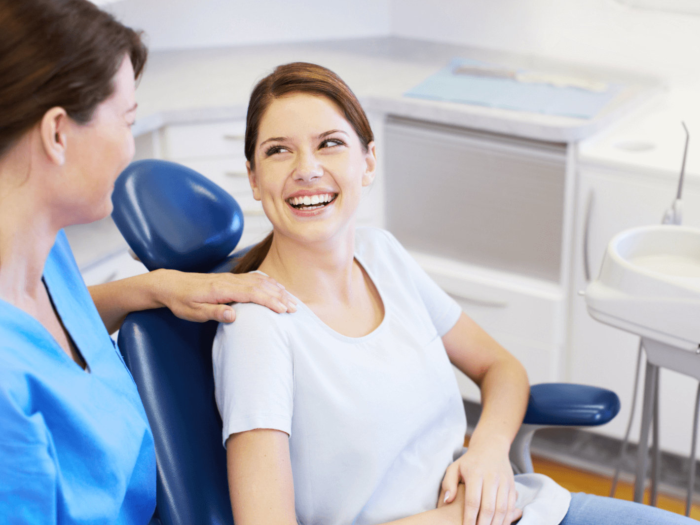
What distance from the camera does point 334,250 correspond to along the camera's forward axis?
1250 millimetres

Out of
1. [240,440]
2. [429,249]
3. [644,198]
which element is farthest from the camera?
[429,249]

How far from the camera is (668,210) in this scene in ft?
5.17

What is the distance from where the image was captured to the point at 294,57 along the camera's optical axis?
275 cm

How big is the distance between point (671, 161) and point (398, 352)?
1058mm

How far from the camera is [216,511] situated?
44.9 inches

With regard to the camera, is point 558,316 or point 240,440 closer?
point 240,440

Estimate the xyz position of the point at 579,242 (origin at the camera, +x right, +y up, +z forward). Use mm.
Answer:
(585, 51, 2126)

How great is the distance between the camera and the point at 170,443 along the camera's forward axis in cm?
113

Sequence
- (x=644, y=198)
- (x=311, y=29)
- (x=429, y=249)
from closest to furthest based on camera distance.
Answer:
(x=644, y=198)
(x=429, y=249)
(x=311, y=29)

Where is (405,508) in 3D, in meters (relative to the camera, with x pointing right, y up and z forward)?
(0.08, -0.35, 1.20)

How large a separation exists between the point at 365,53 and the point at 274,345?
1790 mm

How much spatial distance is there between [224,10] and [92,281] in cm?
119

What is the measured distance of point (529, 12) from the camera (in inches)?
103

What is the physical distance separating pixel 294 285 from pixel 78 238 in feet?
3.87

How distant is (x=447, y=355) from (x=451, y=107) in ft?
3.09

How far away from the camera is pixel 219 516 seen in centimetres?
114

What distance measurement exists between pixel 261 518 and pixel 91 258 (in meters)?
1.22

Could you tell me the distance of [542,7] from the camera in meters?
2.58

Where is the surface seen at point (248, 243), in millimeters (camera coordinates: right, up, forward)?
(-293, 56, 2438)

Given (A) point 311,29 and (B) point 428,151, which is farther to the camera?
(A) point 311,29

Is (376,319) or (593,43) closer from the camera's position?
(376,319)

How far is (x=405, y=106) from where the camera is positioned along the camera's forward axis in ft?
7.28
